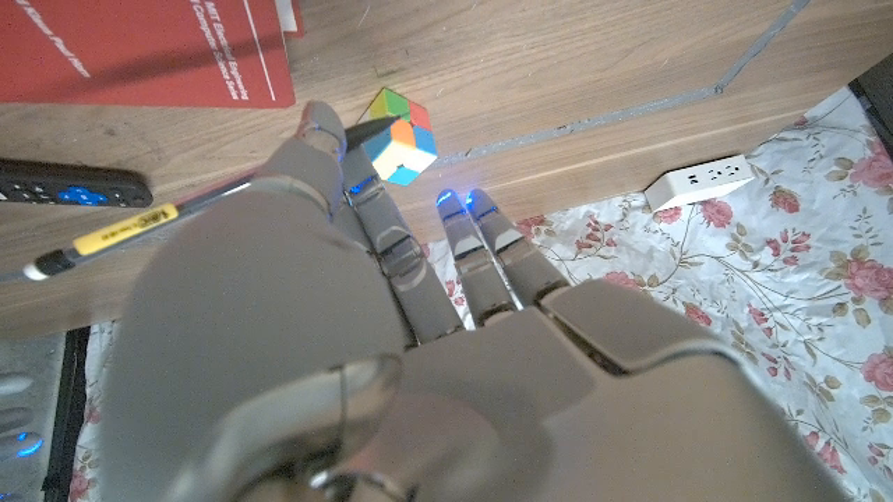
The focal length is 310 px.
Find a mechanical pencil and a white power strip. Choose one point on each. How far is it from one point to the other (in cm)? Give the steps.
Mechanical pencil: at (120, 233), depth ~ 11.7 cm
White power strip: at (705, 184), depth ~ 53.0 cm
Gap across the image ~ 58.0 cm
Depth gap = 53.0 - 11.7 = 41.3 cm
Total distance = sqrt(gap across the image**2 + depth gap**2) = sqrt(58.0**2 + 41.3**2) = 71.2 cm
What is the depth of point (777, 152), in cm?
54.3
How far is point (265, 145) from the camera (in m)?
0.29
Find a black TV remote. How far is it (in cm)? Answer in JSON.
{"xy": [70, 184], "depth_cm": 26.0}
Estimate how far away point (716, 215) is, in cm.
58.0
